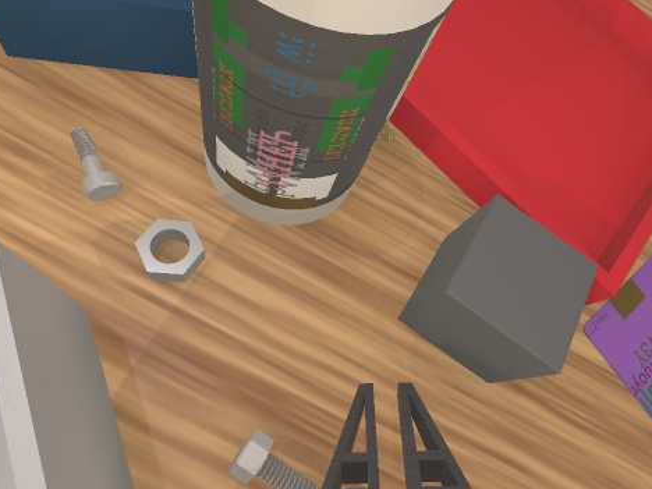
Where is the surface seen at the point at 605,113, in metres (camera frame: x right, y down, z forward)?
(0.158, -0.074, 0.238)

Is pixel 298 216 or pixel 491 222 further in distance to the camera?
pixel 298 216

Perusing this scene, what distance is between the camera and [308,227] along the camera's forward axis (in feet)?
0.593

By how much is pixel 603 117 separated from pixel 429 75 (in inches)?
4.15

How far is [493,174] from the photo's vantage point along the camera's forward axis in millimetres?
186

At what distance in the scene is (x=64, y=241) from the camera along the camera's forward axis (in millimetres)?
161

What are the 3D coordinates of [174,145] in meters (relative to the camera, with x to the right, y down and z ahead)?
(-0.060, -0.039, 0.182)

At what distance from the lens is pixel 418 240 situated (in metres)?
0.189

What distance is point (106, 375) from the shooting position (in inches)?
5.87

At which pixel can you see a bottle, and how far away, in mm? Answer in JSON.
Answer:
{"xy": [315, 34], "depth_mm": 88}

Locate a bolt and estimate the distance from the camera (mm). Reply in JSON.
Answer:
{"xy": [282, 478], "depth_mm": 139}

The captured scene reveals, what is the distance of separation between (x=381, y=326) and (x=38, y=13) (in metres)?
0.166

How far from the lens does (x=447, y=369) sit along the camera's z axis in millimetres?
171

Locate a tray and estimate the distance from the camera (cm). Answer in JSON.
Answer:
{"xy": [560, 98], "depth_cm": 23.4}

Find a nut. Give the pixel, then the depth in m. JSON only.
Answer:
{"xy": [166, 234], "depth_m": 0.163}

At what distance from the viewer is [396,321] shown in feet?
0.571

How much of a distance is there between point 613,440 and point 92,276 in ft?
0.683

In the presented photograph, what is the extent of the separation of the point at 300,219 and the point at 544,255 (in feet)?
0.295

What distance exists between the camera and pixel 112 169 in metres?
0.173

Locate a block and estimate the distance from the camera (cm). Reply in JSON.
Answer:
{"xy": [502, 296], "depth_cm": 13.8}
